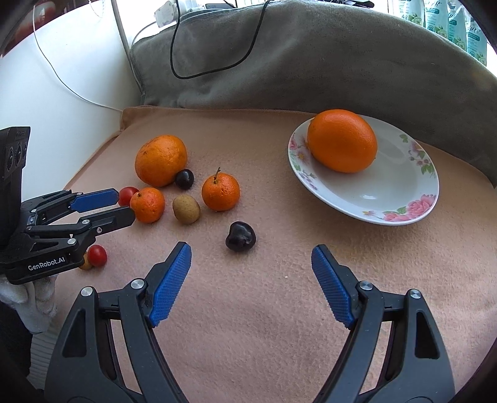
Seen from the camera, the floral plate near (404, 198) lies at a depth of 145 mm.
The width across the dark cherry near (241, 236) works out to 23 mm.
